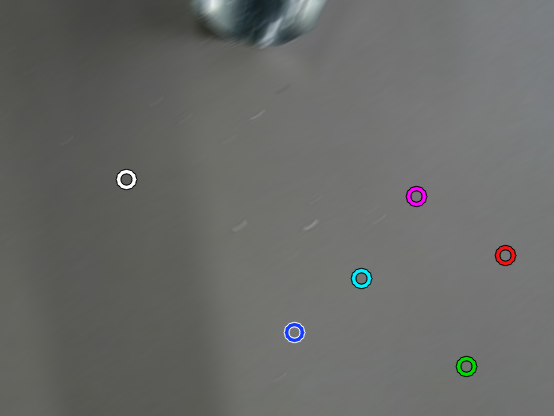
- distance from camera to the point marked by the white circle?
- 0.363 metres
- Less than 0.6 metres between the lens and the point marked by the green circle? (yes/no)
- yes
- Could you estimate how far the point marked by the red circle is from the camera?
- 0.359 metres
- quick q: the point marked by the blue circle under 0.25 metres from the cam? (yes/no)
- no
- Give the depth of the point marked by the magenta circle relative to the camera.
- 0.357 metres
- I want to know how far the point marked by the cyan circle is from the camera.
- 0.364 metres
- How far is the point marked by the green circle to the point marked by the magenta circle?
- 0.099 metres
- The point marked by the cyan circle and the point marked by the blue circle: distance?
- 0.049 metres
